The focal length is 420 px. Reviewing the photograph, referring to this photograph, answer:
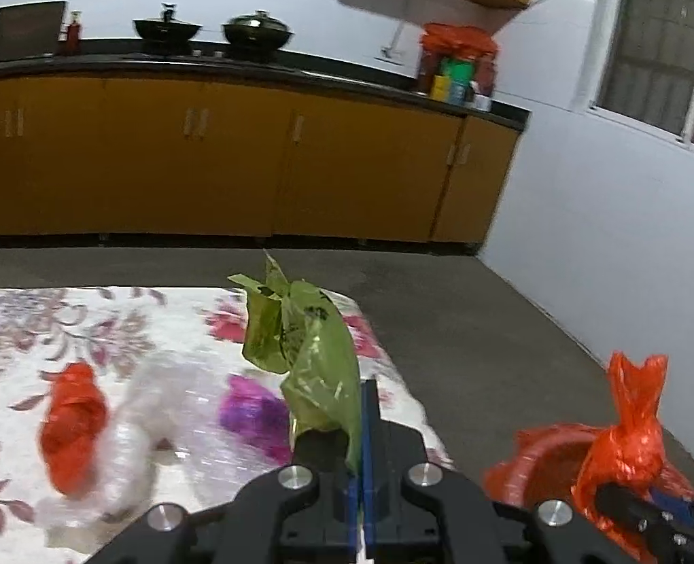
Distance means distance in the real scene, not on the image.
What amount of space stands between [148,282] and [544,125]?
190.2cm

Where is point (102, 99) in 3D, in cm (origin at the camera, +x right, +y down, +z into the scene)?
(-91.0, -68.0, 125.0)

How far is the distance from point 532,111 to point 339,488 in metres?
2.207

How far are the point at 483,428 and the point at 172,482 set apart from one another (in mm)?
1023

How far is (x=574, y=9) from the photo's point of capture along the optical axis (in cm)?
150.0

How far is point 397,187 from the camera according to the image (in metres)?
1.882

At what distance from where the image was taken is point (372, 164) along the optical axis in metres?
1.779

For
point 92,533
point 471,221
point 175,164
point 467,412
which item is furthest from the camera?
point 471,221

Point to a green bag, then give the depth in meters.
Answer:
(319, 359), 0.106 meters

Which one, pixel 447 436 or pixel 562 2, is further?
pixel 562 2

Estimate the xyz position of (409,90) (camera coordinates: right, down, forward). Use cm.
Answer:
(34.8, -108.8, 217.2)

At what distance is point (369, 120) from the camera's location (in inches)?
65.78

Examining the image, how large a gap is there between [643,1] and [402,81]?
4.705ft

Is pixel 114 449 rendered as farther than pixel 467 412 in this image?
No

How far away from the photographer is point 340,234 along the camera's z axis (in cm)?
191.5

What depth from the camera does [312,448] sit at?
0.091m

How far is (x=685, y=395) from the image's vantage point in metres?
1.120

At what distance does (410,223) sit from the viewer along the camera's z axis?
2009 millimetres
